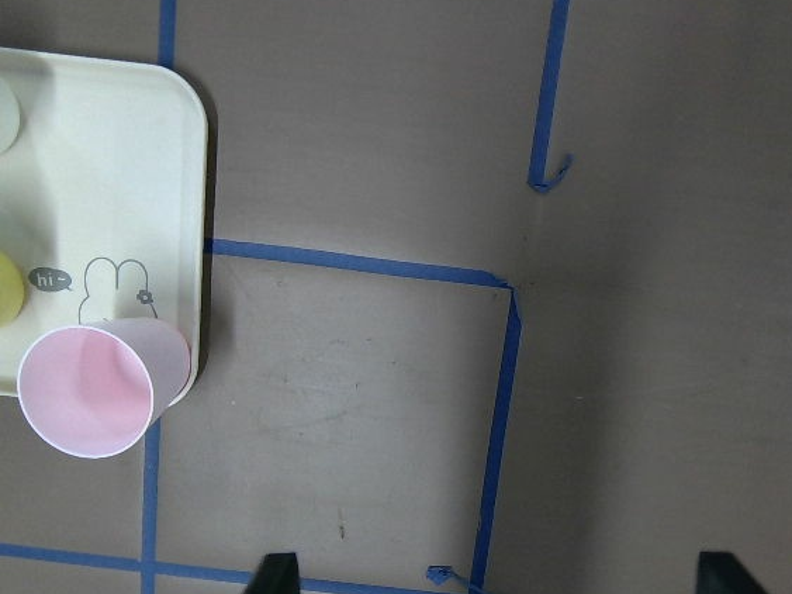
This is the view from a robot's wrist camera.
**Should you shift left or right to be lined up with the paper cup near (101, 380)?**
Left

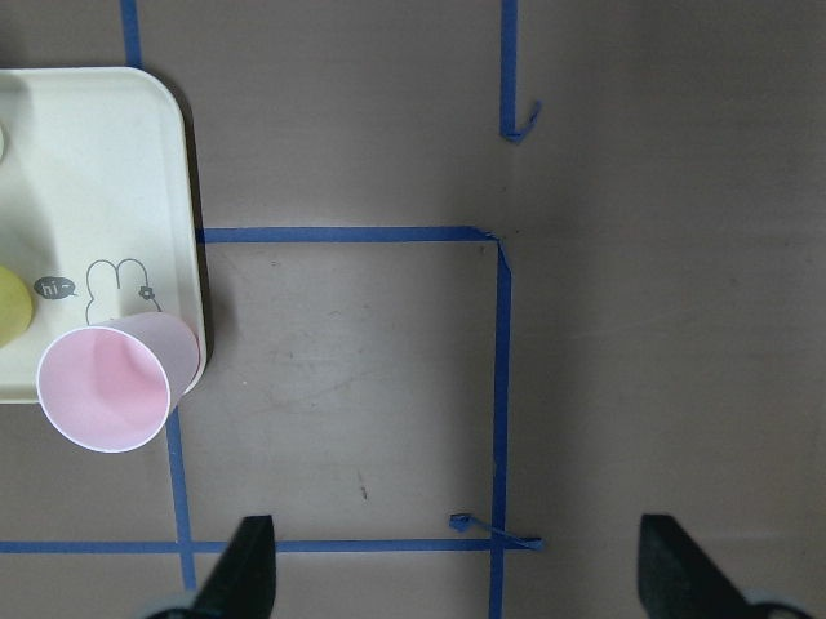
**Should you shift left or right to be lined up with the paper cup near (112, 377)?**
Left

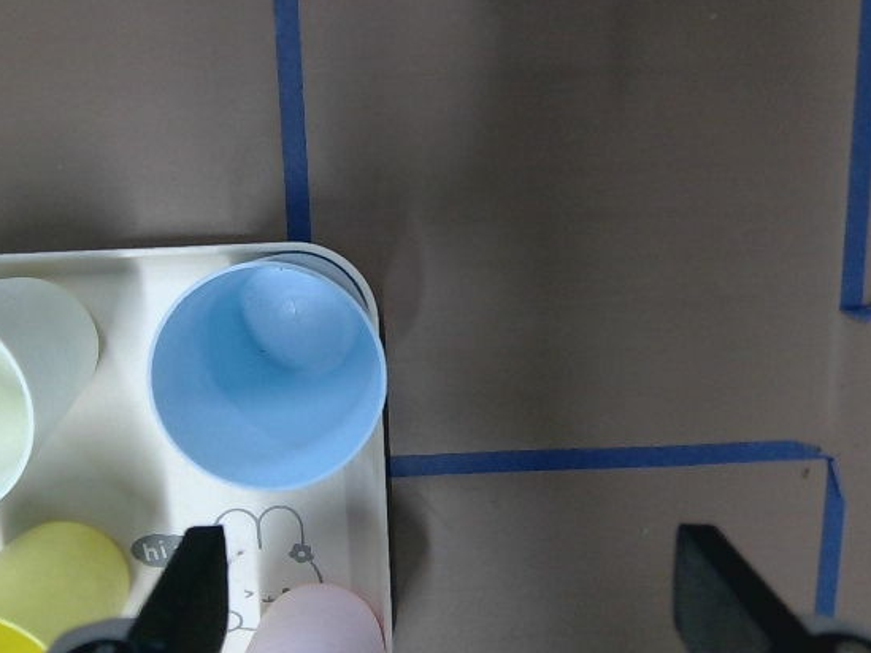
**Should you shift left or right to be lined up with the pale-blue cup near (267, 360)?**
Left

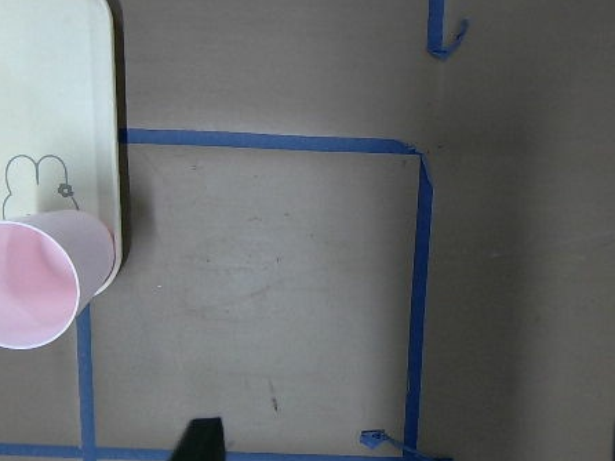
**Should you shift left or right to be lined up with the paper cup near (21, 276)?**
Left

